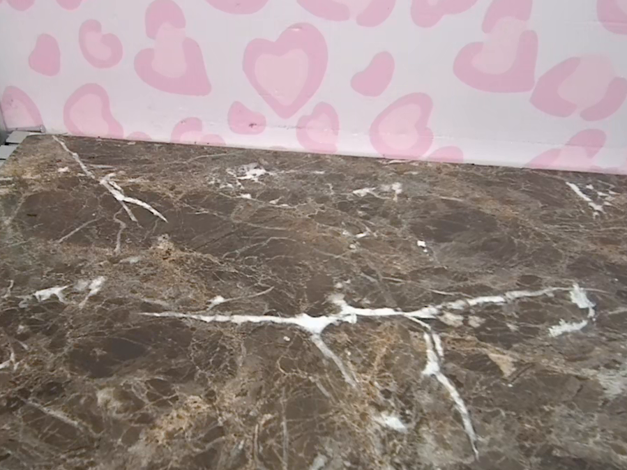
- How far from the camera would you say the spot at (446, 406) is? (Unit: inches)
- 9.8 inches.
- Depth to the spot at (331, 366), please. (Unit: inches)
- 10.1 inches.
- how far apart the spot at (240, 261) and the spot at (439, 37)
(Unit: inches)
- 10.0 inches.
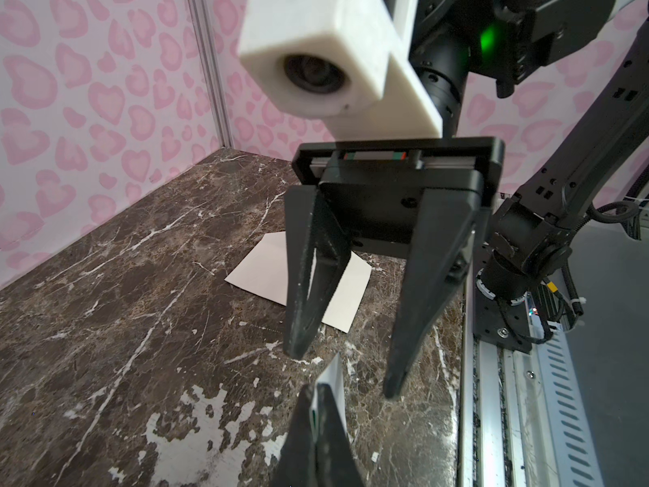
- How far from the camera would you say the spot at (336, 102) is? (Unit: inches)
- 3.2 inches.
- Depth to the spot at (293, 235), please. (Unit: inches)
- 5.2 inches.
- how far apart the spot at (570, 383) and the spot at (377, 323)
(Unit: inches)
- 9.5 inches.
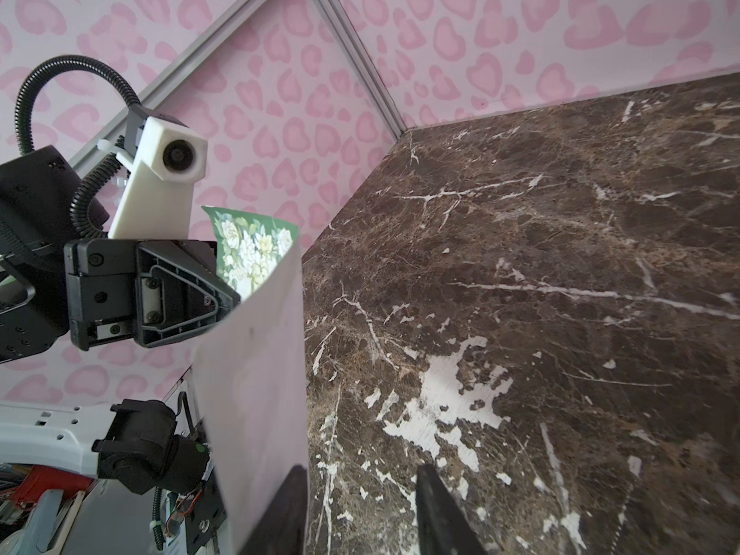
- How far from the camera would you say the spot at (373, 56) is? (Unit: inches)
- 28.8 inches.
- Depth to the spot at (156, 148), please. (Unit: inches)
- 7.3 inches.
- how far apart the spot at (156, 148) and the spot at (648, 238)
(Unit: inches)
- 15.9 inches.
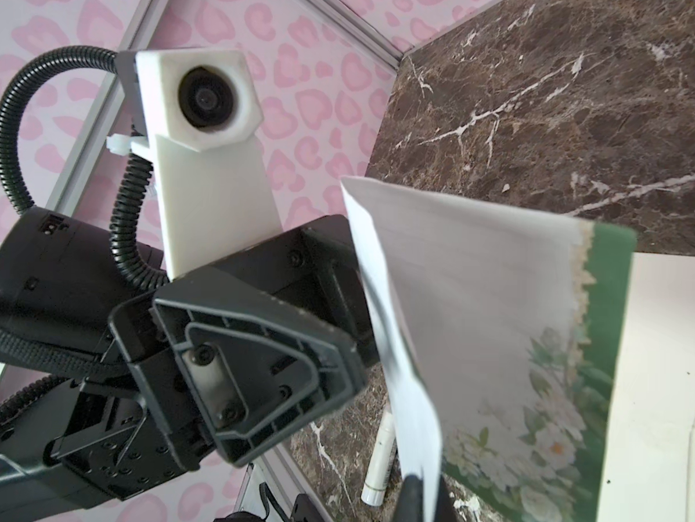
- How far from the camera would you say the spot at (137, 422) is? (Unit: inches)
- 9.6 inches.
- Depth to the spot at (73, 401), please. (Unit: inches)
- 10.4 inches.
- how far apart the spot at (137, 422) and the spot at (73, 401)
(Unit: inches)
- 1.9 inches.
